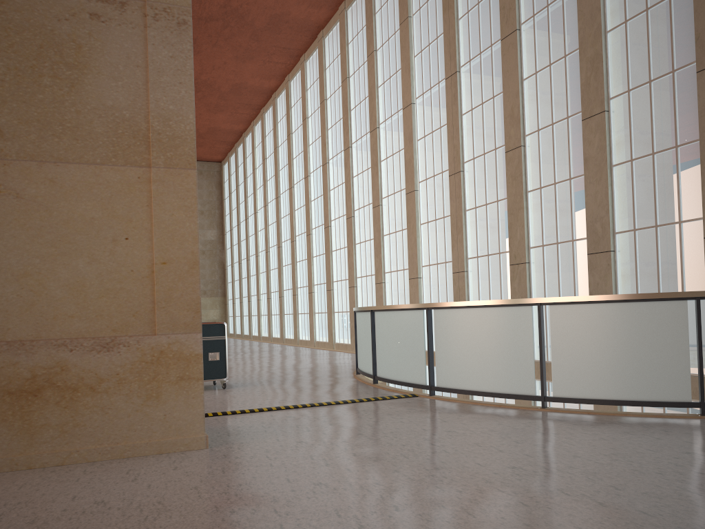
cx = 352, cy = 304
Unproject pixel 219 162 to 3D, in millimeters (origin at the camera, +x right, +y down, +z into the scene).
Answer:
(-13358, -14261, 61404)

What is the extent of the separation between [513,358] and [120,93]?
696 centimetres

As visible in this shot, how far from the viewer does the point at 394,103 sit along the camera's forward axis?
26.1 m

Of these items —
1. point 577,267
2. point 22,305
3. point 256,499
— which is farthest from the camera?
point 577,267

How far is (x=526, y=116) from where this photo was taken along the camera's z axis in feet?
59.7

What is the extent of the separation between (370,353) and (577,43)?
32.9ft

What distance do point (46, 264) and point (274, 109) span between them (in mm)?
38417

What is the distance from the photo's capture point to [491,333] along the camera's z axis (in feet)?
33.8

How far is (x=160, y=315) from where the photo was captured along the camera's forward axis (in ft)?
24.6

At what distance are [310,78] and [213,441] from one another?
31914 millimetres

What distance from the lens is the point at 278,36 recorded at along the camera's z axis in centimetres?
3435

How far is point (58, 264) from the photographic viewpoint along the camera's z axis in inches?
280

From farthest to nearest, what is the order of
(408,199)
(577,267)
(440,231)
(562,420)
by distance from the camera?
(408,199), (440,231), (577,267), (562,420)

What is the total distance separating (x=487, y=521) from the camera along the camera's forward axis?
4.67 metres

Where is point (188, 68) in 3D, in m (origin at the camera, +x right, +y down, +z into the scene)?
(-2.07, -2.99, 7.72)

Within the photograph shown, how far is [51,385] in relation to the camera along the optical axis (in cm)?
702

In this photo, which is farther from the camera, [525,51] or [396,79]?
[396,79]

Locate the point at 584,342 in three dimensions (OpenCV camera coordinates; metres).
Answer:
(3.52, 0.58, 9.26)

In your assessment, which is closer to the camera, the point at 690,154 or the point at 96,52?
the point at 96,52

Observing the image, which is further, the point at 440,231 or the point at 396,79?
the point at 396,79

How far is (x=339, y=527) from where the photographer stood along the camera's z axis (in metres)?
4.67

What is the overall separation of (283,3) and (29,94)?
1059 inches

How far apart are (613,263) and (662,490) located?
428 inches
